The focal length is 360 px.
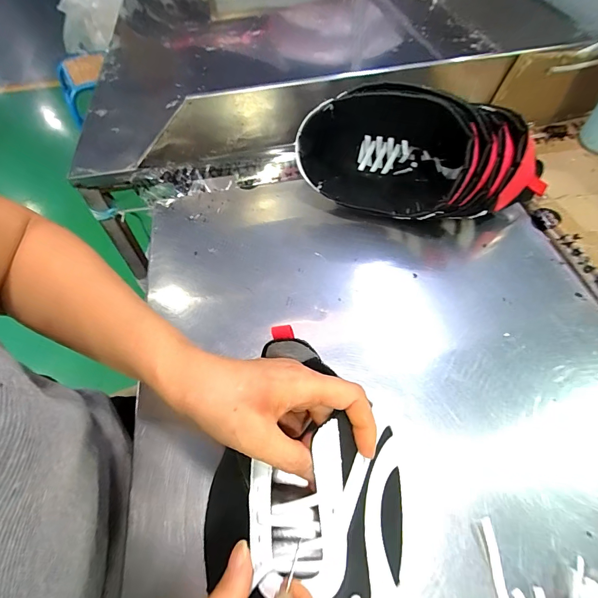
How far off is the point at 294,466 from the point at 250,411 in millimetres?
46

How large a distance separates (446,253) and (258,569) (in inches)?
14.60

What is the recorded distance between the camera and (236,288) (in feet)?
1.362

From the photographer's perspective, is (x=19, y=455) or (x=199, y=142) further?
(x=199, y=142)

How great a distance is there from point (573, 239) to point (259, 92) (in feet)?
1.403

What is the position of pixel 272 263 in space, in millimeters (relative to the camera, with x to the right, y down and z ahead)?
(-32, -44, 437)

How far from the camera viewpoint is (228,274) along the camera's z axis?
42.9 cm

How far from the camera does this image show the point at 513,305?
15.29 inches

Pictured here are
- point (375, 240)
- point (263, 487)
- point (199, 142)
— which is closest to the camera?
point (263, 487)

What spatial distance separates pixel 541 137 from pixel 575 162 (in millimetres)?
66

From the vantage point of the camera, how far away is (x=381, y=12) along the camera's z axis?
4.343ft

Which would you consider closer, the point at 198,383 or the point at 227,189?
the point at 198,383

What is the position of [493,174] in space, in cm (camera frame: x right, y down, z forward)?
(22.2, -14.2, 41.0)

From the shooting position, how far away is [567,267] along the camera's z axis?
41.8 centimetres

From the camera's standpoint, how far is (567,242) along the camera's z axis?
42.7cm

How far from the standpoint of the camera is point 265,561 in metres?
0.232

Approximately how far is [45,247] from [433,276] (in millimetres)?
378

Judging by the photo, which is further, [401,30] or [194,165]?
[401,30]

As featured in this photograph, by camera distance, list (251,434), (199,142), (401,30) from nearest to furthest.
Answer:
(251,434), (199,142), (401,30)

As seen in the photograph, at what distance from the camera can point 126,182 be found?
1.837 ft

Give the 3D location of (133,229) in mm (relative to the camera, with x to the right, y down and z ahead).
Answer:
(-316, -132, 686)

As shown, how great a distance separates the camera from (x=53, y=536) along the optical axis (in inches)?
7.65

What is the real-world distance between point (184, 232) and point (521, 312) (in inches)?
16.31
